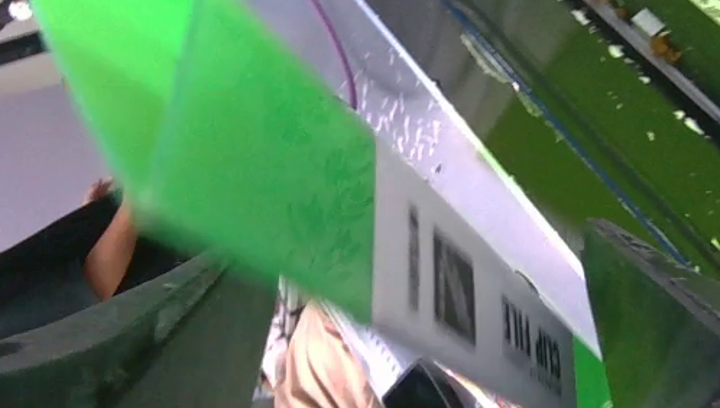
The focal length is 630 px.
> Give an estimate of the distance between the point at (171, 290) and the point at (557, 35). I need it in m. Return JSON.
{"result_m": 0.264}
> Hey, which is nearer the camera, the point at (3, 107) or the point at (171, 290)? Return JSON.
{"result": "point at (171, 290)"}
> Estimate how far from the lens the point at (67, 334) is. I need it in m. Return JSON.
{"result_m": 0.088}
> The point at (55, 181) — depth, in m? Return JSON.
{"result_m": 2.407}
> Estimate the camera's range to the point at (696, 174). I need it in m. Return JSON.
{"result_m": 0.267}
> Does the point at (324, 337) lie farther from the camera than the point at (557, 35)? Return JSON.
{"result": true}
